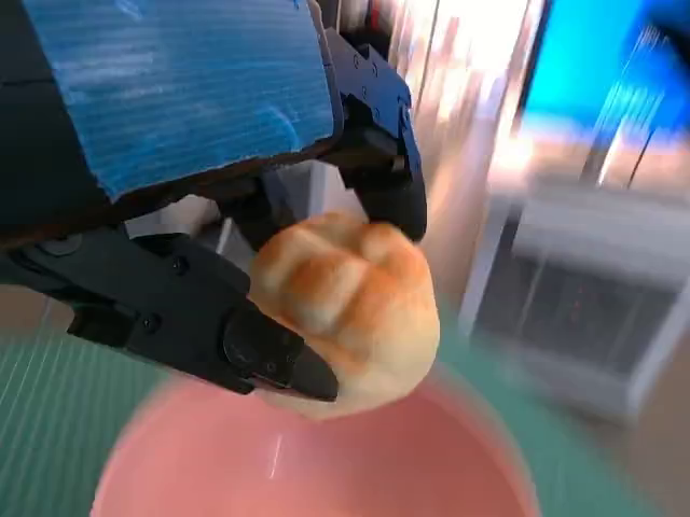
How far is the point at (233, 379) to the point at (247, 437) (metres)? Leave out the unit. -> 0.175
Now find how far the point at (111, 340) is from the point at (273, 447). Use metres. Leave out the unit. -> 0.208
Which sits further from the lens, the bread roll at (352, 307) or the point at (456, 377)? -> point at (456, 377)
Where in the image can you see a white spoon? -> can't see any white spoon
How much larger is the depth of the point at (139, 401) than that of the pink bowl at (314, 462) (metres)? Leave out the unit. -> 0.067
